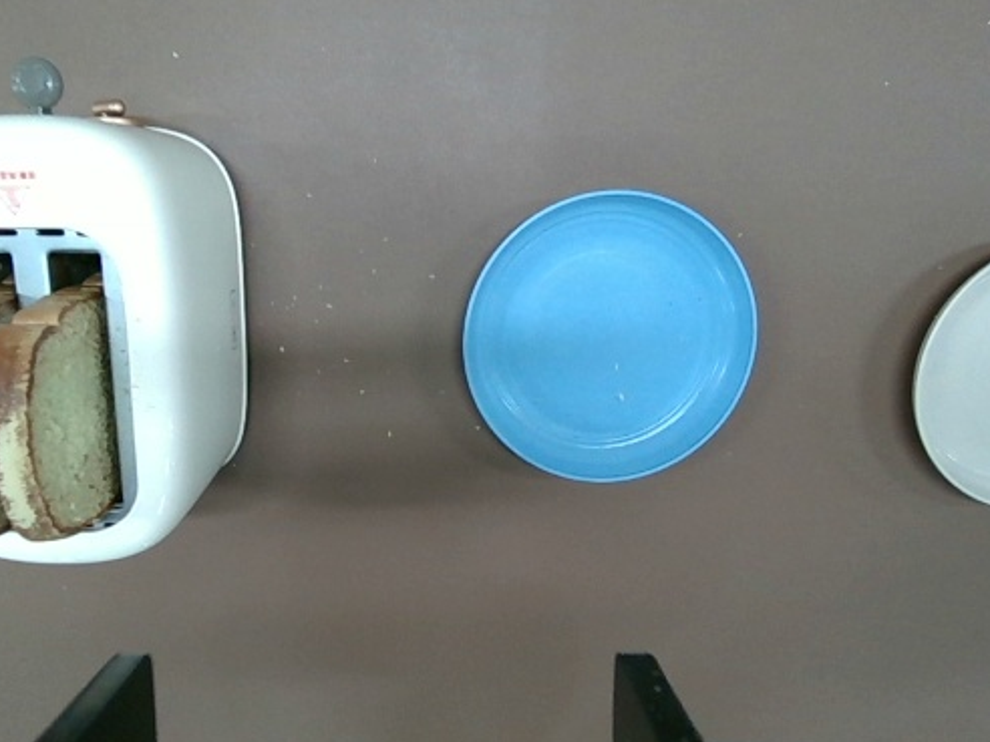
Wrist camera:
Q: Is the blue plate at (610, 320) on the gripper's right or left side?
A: Right
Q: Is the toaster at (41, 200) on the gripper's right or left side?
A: Left
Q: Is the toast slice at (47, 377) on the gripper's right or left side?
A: Left
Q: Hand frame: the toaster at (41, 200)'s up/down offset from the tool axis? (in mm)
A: 125 mm up
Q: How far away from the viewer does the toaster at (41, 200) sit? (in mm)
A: 353 mm
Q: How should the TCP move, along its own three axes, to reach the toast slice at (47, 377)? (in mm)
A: 154 mm left / 47 mm up / 168 mm forward
